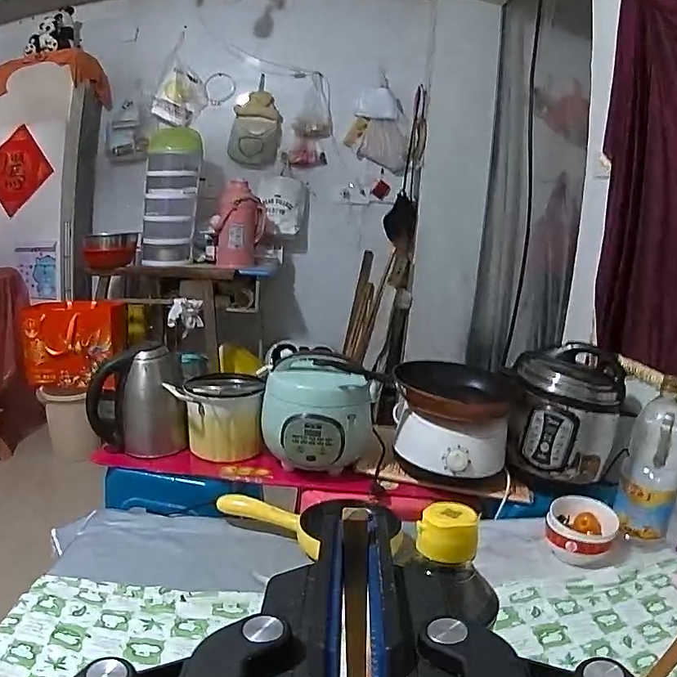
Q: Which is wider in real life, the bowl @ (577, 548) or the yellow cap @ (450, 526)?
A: bowl
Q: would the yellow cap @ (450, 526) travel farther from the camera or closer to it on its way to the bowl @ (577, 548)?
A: farther
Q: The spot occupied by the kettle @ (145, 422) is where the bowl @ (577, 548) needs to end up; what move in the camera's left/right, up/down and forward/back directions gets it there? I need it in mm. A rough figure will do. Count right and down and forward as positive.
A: -750, -178, 278
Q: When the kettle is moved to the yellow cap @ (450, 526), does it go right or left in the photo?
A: right
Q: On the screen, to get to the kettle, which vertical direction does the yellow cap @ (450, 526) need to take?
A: up
